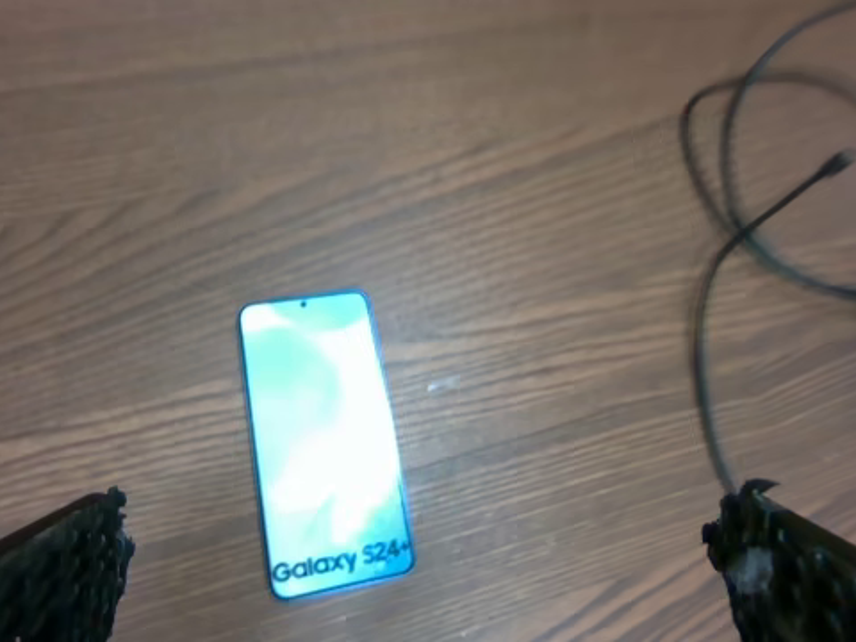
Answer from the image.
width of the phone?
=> 77 millimeters
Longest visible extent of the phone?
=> 157 millimeters
